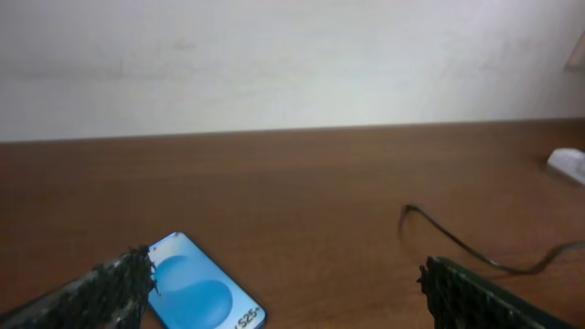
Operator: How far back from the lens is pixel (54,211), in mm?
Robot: About 404 mm.
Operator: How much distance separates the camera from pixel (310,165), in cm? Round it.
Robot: About 54 cm.
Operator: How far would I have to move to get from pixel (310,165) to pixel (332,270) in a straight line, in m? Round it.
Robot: About 0.23 m.
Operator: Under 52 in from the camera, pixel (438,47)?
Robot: Yep.
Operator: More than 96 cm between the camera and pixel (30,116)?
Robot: Nope.
